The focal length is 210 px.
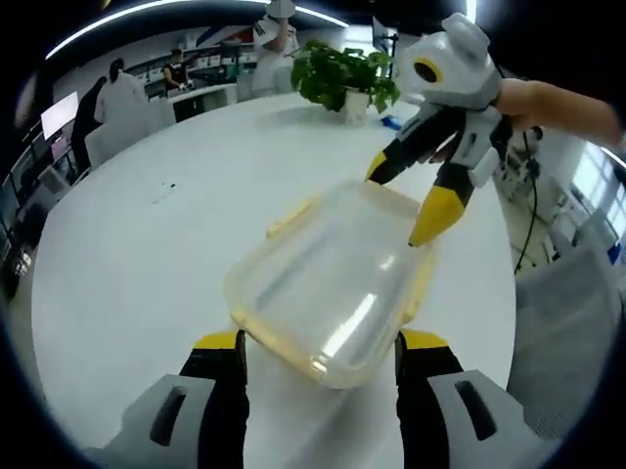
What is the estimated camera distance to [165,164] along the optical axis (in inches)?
14.61

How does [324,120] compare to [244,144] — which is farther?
[324,120]

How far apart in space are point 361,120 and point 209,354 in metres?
0.689

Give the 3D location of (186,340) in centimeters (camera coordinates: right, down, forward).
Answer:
(-12.3, 9.8, 14.4)

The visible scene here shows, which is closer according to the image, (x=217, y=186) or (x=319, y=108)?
(x=217, y=186)

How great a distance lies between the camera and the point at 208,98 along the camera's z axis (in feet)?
7.421

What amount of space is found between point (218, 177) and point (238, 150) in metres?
0.114

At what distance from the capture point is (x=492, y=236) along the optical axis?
0.912 ft

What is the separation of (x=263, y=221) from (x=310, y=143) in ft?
0.920

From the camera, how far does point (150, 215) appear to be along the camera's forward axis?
251mm

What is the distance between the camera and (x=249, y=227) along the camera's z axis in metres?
0.250

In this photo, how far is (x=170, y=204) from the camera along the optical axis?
27.1 centimetres

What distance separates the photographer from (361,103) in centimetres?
53.9

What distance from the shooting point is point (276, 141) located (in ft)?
1.487

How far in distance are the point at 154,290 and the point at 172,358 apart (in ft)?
0.273

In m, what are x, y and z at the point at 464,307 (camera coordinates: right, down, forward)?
(0.168, 0.084, 0.188)

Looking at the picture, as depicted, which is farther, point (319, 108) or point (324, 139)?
point (319, 108)

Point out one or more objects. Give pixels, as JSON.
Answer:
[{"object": "clear plastic food container", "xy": [334, 283]}]
